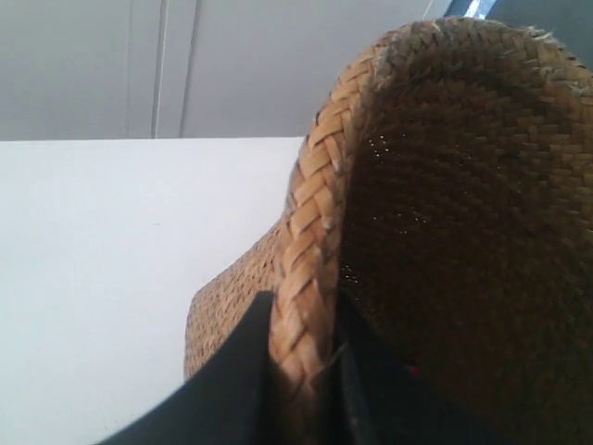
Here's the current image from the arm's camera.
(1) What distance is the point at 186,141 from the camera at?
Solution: The point at 186,141 lies at roughly 62.3 centimetres from the camera.
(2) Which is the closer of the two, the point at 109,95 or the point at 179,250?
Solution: Looking at the point at 109,95 and the point at 179,250, the camera sits closer to the point at 179,250.
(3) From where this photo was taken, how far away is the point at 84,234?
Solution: The depth of the point at 84,234 is 47.1 centimetres.
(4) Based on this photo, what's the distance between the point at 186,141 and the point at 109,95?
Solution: The actual distance between the point at 186,141 and the point at 109,95 is close to 37.6 centimetres.
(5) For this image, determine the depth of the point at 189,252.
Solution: Measured from the camera, the point at 189,252 is 48.9 centimetres away.
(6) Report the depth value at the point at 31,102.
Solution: The camera sees the point at 31,102 at a depth of 85.7 centimetres.
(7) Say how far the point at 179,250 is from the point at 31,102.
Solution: The segment joining the point at 179,250 and the point at 31,102 has a length of 57.1 centimetres.
